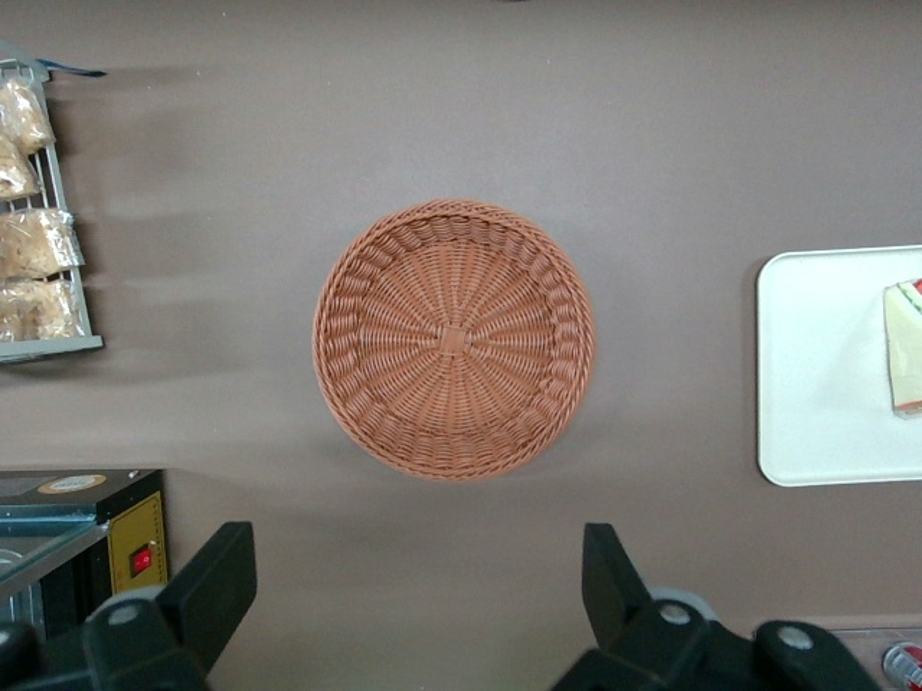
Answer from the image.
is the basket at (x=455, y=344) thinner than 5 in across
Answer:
No.
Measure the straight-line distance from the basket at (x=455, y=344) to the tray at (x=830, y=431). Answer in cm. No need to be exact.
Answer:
44 cm.
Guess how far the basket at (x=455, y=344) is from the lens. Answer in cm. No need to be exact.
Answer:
62 cm.
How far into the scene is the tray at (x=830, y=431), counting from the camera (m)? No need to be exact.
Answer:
0.64 m.
